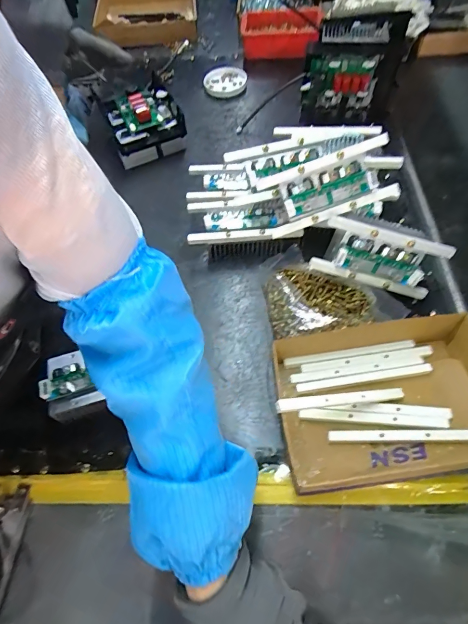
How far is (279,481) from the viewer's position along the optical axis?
45.1 centimetres

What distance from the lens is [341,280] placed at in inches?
21.87

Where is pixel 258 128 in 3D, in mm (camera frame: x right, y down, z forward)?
(55, -408, 819)

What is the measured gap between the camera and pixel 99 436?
19.02 inches

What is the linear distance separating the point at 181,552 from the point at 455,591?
332 millimetres

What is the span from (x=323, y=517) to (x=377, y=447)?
0.347 ft

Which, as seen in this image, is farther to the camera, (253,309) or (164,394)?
(253,309)

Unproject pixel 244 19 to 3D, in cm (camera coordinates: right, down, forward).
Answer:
(2.6, -70.7, 89.0)

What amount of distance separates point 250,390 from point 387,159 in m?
0.442

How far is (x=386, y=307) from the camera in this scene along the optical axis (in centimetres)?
50.5

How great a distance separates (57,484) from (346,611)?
1.194 ft

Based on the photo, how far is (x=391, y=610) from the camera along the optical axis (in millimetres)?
384

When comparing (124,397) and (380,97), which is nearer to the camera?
(124,397)

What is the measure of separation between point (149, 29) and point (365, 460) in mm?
1144

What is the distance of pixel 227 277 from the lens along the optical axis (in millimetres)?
615

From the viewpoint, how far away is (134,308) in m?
0.248

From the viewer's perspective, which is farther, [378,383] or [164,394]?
[378,383]

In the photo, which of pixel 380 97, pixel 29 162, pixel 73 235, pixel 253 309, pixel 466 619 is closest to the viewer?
pixel 29 162

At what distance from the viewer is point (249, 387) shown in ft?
1.687

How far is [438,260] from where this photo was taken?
580 millimetres

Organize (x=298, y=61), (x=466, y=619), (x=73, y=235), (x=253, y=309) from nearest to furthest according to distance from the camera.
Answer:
1. (x=73, y=235)
2. (x=466, y=619)
3. (x=253, y=309)
4. (x=298, y=61)

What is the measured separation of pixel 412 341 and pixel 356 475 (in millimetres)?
201

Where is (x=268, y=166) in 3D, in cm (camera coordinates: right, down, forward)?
(5.3, -22.2, 56.3)
